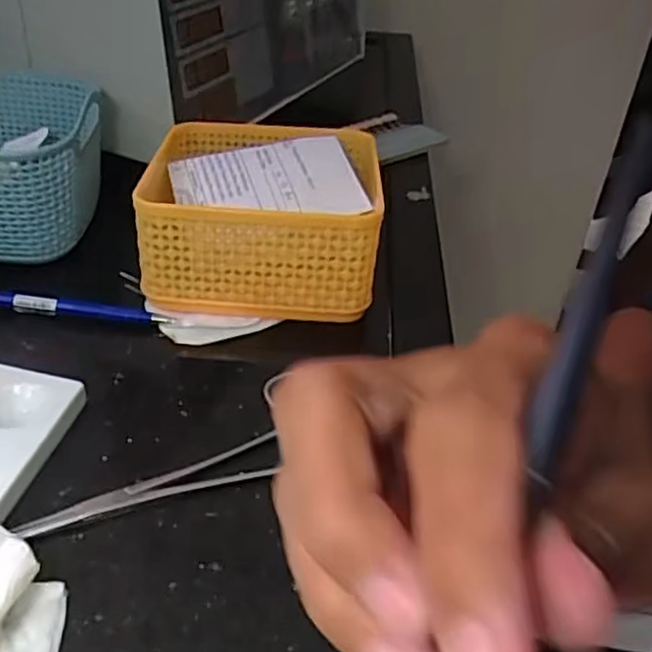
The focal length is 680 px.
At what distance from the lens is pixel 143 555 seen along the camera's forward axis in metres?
0.235

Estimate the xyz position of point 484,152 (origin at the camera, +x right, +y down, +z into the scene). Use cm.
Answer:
(24.2, -26.9, 107.4)

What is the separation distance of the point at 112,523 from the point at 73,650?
4.6 centimetres

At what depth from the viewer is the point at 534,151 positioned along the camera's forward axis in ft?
3.673

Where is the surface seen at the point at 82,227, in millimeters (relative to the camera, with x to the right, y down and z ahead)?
(-154, -62, 413)

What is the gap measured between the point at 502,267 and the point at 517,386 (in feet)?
3.757

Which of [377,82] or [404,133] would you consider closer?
[404,133]

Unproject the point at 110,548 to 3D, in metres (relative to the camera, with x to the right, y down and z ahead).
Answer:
(-0.076, 0.078, 0.235)

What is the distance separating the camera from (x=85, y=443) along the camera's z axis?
270mm

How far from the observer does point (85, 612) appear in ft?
0.709

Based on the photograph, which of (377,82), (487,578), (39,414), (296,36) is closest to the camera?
(487,578)

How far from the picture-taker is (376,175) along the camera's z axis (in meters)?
0.410

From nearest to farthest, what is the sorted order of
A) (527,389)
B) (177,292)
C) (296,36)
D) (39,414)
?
(527,389) < (39,414) < (177,292) < (296,36)

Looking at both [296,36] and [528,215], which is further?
[528,215]

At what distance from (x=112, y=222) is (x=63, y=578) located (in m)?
0.326

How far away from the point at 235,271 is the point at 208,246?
0.020m

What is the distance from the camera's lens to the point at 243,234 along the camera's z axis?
34.0cm

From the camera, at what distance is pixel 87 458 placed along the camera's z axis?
0.866ft

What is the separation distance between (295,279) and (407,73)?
64.1 cm

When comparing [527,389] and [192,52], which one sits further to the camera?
[192,52]

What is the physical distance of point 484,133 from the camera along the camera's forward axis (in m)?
1.055

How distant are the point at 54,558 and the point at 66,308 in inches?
6.75

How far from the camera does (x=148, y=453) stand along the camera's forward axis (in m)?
0.271
